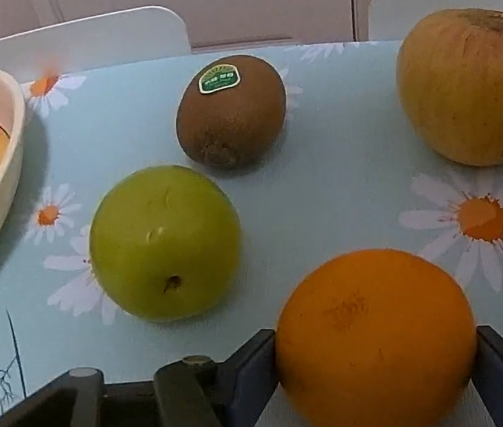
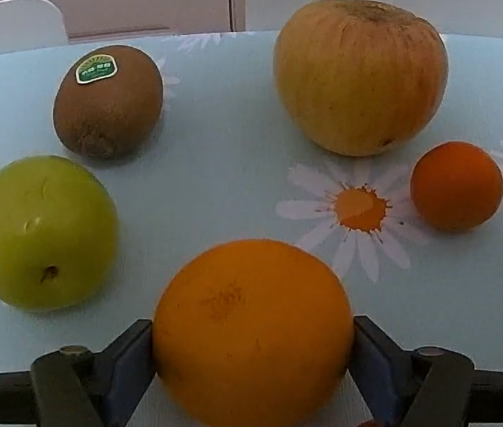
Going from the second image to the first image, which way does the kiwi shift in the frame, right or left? Right.
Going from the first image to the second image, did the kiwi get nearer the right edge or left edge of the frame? Left edge.
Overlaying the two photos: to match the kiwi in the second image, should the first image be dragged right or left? Left.
